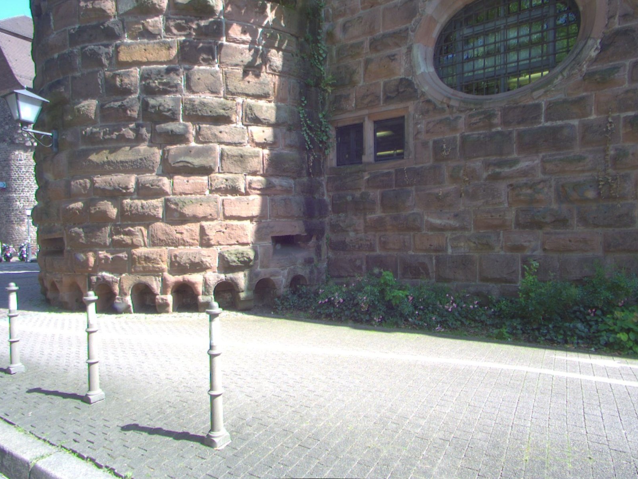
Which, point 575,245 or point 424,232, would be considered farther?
point 424,232

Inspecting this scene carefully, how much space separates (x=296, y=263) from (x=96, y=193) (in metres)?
3.75

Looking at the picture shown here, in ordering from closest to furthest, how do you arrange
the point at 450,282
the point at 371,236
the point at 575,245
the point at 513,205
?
the point at 575,245 → the point at 513,205 → the point at 450,282 → the point at 371,236

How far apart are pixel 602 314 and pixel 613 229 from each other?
56.1 inches

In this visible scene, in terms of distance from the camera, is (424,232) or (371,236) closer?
(424,232)

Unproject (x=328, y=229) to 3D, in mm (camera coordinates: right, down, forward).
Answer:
(204, -196, 8135)

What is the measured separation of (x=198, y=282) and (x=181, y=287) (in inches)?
24.1

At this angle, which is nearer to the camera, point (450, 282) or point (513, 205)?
point (513, 205)

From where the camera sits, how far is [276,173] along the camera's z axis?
731cm

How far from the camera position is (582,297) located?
4915 mm

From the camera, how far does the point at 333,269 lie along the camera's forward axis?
806 centimetres

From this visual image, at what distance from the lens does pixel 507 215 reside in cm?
639

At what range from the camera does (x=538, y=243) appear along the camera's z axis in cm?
618

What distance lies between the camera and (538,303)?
5390 millimetres

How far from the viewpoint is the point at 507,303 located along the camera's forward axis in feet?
20.6

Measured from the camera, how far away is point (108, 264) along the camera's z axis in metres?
6.85

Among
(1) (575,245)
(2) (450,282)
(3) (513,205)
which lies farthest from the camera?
(2) (450,282)

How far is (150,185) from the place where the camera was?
6617 mm

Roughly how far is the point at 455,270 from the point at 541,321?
1.83 m

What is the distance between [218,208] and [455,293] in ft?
14.4

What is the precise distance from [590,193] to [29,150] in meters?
42.5

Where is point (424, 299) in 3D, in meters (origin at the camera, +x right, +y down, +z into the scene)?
(1.70, 0.92, 6.31)

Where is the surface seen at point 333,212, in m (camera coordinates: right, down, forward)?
(0.30, -0.54, 8.08)
